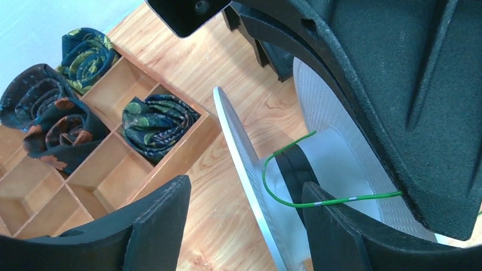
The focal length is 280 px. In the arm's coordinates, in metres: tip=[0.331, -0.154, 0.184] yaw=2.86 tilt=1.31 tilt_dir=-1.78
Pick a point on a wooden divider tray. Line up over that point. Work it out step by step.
Wooden divider tray: pixel (30, 202)
Spot straight below the gripper: (288, 233)
Offset right in the image ~ -0.358 m
Offset up in the image ~ 0.043 m
Image right, in the arm's axes = (cos(yaw), sin(yaw)) = (cos(2.86), sin(2.86)) = (-0.961, 0.278)
Image up, in the arm's axes = (-sin(yaw), cos(yaw)) = (-0.278, -0.961)
Move = offset right * image right + offset up * image up = -0.358 * (-0.961, 0.278) + 0.043 * (-0.278, -0.961) = (0.332, -0.141) m
Goal = tip + move = (0.331, -0.154) + (0.332, -0.141) = (0.663, -0.295) m
Distance to move = sqrt(0.332**2 + (-0.141)**2) = 0.361 m
Already lined up (within 0.02 m)? 0.361 >= 0.02, so no
